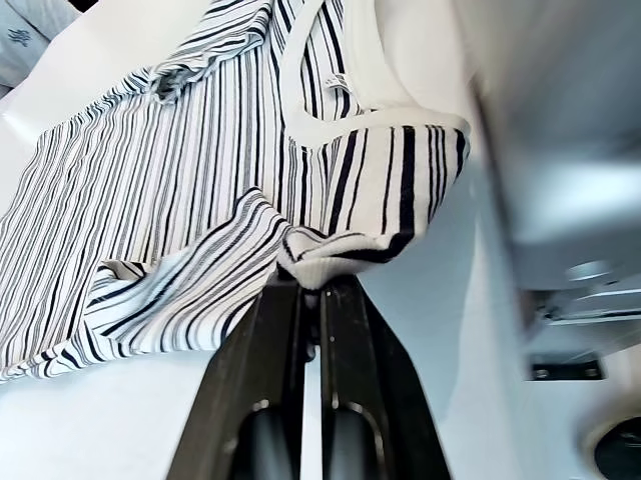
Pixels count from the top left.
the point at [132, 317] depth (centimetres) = 16.8
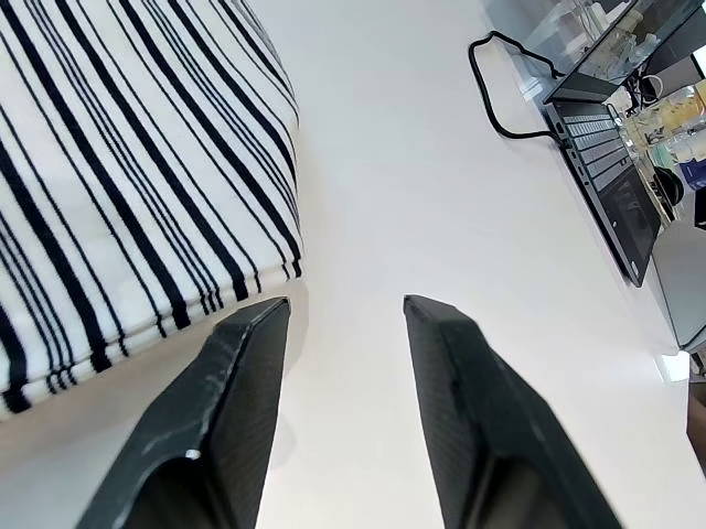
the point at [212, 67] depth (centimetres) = 16.3
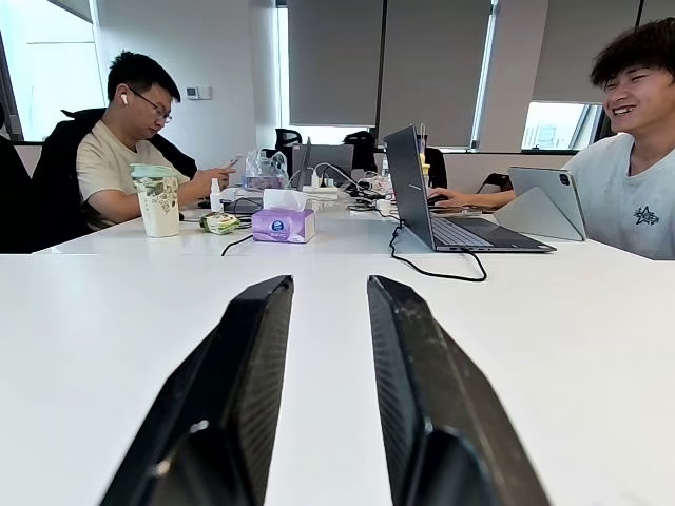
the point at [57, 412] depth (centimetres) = 24.5
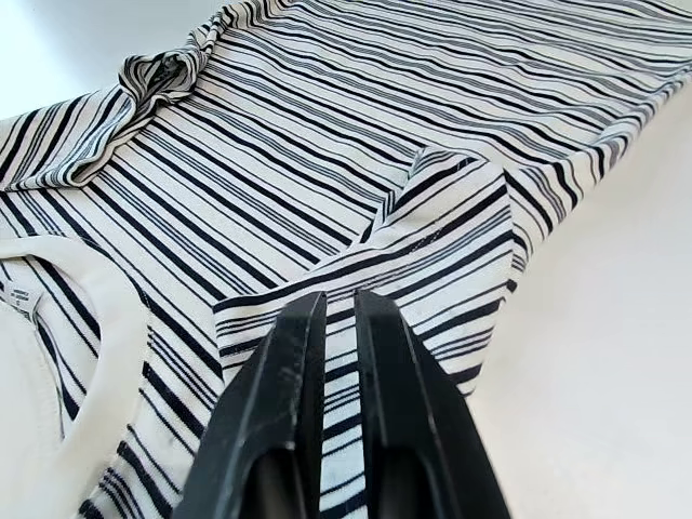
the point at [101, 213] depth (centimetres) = 19.8
